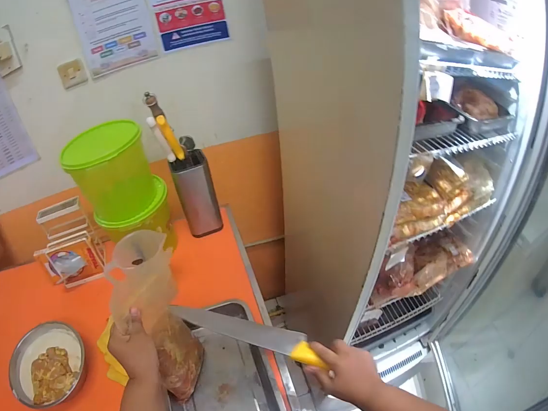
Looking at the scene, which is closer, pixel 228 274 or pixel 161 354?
pixel 161 354

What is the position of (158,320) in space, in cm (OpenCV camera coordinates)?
(-18.8, 19.3, 44.9)

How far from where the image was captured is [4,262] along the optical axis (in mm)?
825

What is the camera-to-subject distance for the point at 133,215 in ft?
2.279

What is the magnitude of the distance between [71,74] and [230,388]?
91.5cm

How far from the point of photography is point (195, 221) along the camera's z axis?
2.765 feet

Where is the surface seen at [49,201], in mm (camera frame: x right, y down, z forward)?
(-809, -25, 871)

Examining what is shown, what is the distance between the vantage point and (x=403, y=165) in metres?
0.395

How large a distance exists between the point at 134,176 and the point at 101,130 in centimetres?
14.0

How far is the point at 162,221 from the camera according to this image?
0.732 metres

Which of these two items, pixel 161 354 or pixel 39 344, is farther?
pixel 39 344

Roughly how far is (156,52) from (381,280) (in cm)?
88.4

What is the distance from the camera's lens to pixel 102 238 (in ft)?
2.580

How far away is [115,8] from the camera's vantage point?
0.619 meters

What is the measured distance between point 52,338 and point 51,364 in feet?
0.230

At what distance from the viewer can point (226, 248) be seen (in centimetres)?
83.7

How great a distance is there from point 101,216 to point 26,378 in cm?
46.1

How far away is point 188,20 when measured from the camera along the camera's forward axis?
0.727m

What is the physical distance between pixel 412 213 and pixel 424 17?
14.89 inches

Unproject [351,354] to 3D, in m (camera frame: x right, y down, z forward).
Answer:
(0.131, 0.228, 0.418)
